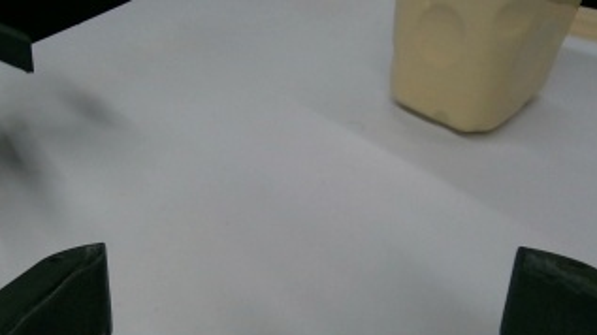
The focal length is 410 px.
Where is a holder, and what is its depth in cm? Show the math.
Location: (473, 59)
Endpoints: (392, 66), (550, 66)
Size in pixels = 550 − 392 = 158 px
Real size ≈ 9.4 cm
Depth = focal length × real size ÷ size in pixels = 410 × 9.4 ÷ 158 = 24.4 cm
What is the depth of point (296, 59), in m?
0.36
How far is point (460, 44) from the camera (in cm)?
22.4
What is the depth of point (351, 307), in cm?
20.2
